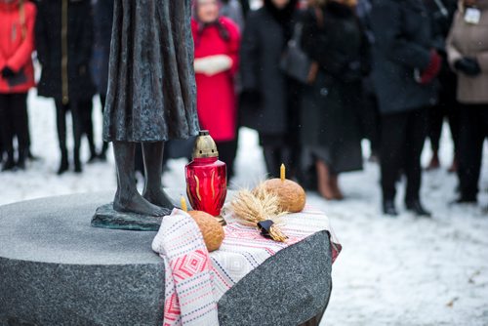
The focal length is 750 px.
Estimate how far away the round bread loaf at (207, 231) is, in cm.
273.4
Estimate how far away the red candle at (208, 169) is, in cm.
305.3
